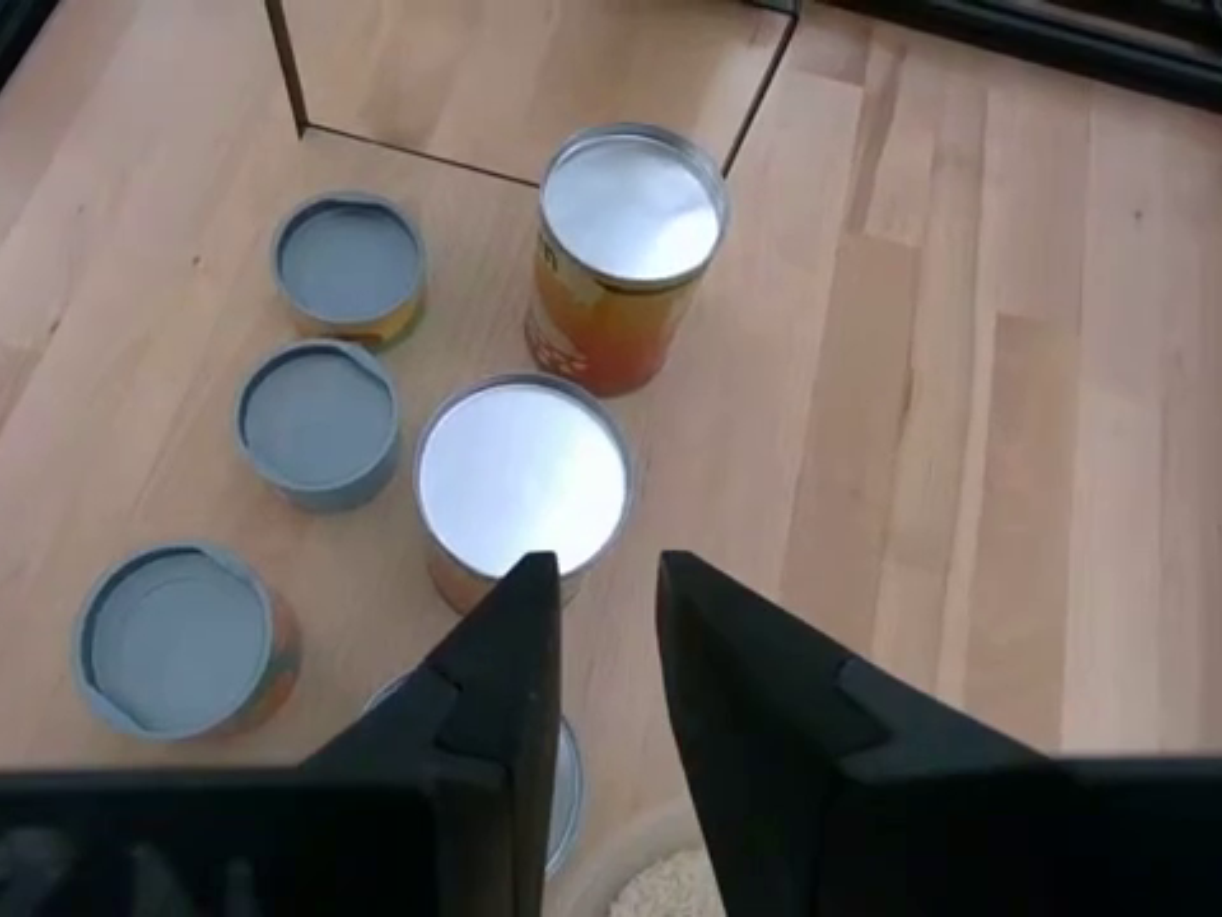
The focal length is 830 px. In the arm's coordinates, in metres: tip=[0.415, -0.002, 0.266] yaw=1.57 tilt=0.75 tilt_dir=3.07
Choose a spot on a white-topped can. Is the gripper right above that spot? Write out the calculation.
White-topped can: pixel (520, 480)
Where the gripper would land: (526, 732)
Gap right in the image ≈ -0.010 m
Gap up in the image ≈ 0.065 m
Image right, in the arm's axes = (cos(yaw), sin(yaw)) = (cos(1.57), sin(1.57)) = (0.001, 1.000)
Image up, in the arm's axes = (-sin(yaw), cos(yaw)) = (-1.000, 0.001)
Move = gap right × image right + gap up × image up = -0.010 × (0.001, 1.000) + 0.065 × (-1.000, 0.001) = (-0.065, -0.010) m
Target = tip + move = (0.415, -0.002) + (-0.065, -0.010) = (0.350, -0.012) m
Length of the move = √((-0.065)² + (-0.010)²) = 0.066 m
Lined up (within 0.02 m)? 0.066 ≥ 0.02, so no
